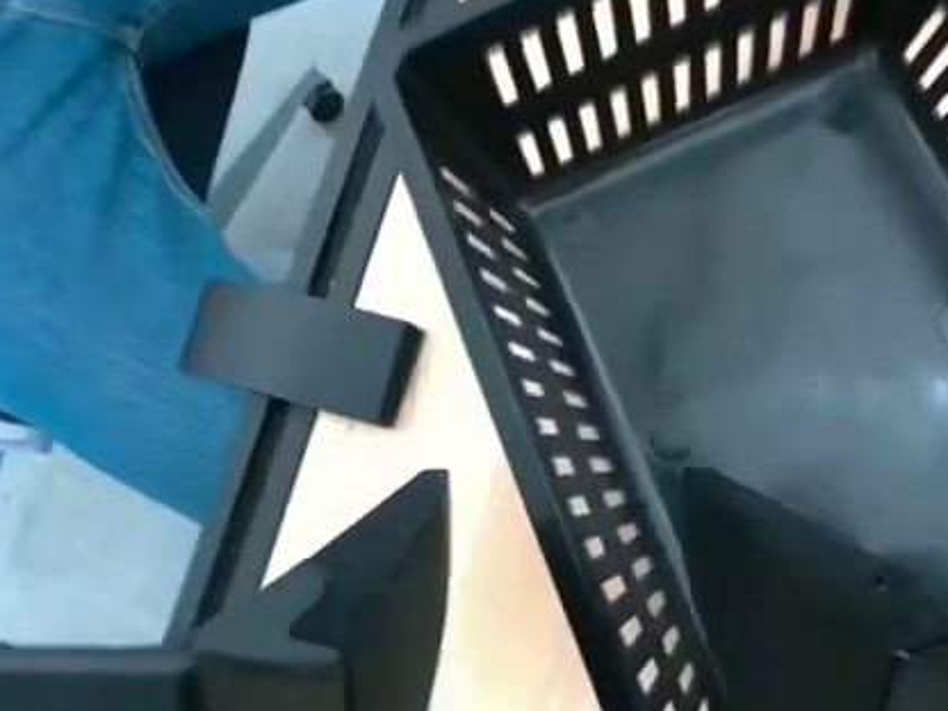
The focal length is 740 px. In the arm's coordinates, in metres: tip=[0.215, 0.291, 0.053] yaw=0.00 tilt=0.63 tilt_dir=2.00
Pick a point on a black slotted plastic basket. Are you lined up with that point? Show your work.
Black slotted plastic basket: pixel (816, 183)
Going straight down, the gripper lands at: (564, 495)
Error right in the image ~ 0.046 m
Error up in the image ~ 0.070 m
Image right, in the arm's axes = (cos(yaw), sin(yaw)) = (cos(0.00), sin(0.00)) = (1.000, 0.000)
Image up, in the arm's axes = (-sin(yaw), cos(yaw)) = (0.000, 1.000)
Move = error right * image right + error up * image up = 0.046 * (1.000, 0.000) + 0.070 * (0.000, 1.000) = (0.046, 0.070) m
New position = tip + move = (0.215, 0.291) + (0.046, 0.070) = (0.261, 0.361) m
Distance to move = sqrt(0.046**2 + 0.070**2) = 0.084 m
Lined up (within 0.02 m)? 0.084 >= 0.02, so no
